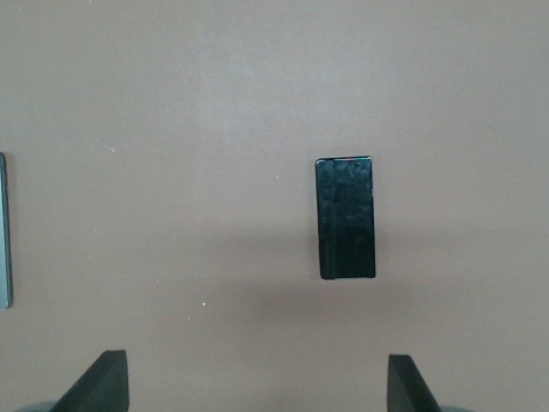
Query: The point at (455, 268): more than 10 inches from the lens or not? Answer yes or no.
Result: Yes.
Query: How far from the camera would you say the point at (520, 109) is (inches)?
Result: About 21.2 inches.
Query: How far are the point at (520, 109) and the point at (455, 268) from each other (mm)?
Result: About 217 millimetres.
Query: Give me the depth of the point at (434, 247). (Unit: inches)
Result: About 22.3 inches.
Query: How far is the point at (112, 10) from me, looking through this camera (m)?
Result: About 0.556 metres.
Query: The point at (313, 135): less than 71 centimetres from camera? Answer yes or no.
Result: Yes.
